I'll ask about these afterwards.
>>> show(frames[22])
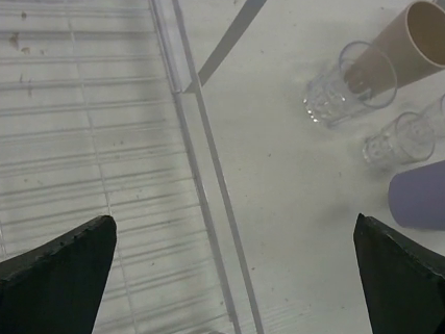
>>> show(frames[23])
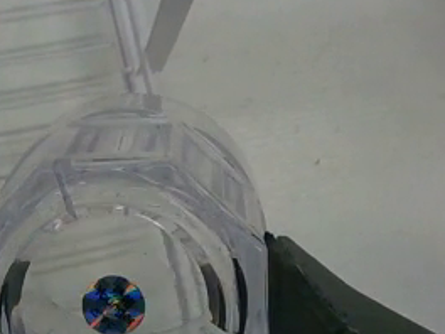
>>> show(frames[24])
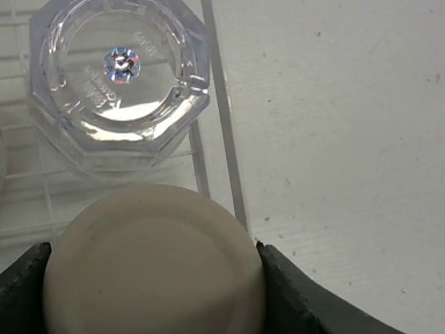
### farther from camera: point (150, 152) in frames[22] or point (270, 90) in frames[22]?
My answer is point (270, 90) in frames[22].

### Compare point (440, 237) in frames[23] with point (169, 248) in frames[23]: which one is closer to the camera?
The closer one is point (169, 248) in frames[23].

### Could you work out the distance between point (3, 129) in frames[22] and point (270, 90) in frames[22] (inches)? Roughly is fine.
Roughly 12 inches.

